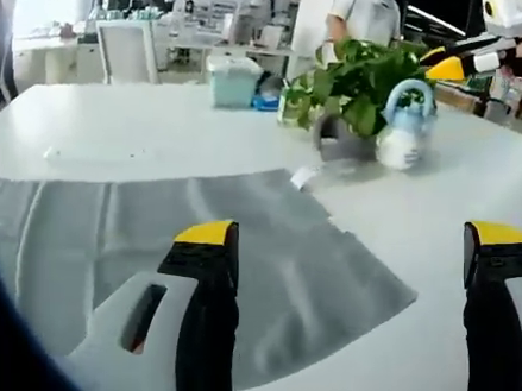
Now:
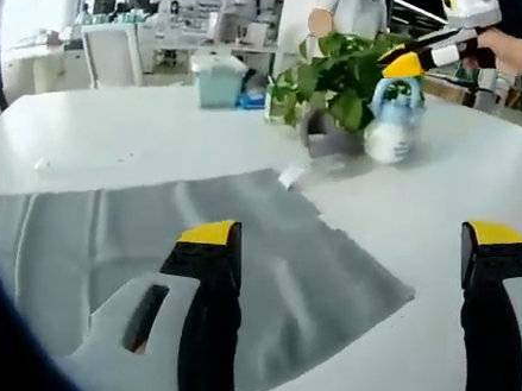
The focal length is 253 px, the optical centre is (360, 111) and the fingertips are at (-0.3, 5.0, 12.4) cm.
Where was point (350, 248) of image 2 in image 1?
[358, 251]
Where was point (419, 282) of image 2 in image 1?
[423, 285]
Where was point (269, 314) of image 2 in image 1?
[274, 312]
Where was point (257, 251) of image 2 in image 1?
[266, 250]
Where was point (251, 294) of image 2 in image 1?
[257, 293]
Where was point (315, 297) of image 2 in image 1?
[321, 297]
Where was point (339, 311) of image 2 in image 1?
[344, 311]
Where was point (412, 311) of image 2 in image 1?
[414, 313]
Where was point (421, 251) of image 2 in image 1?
[426, 255]
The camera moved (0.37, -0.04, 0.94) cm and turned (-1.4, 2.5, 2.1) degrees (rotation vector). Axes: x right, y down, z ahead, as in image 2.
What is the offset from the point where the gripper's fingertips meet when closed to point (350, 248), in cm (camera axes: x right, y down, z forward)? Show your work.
Match in image 1: (358, 251)
Lens distortion: too large to triangulate
Depth ~ 30.0 cm
Right of the camera ~ -1.4 cm
Down from the camera ~ 18.3 cm
From the fingertips = (right, down, depth) - fingertips = (-1.4, 18.3, 30.0) - (-0.3, 5.0, 12.4) = (-1.1, 13.3, 17.6) cm
Between the fingers? no
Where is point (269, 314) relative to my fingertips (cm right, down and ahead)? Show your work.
Match in image 1: (274, 312)
Lens distortion: too large to triangulate
Depth ~ 17.8 cm
Right of the camera ~ -9.1 cm
Down from the camera ~ 20.3 cm
From the fingertips = (right, down, depth) - fingertips = (-9.1, 20.3, 17.8) - (-0.3, 5.0, 12.4) = (-8.8, 15.3, 5.4) cm
Between the fingers? no
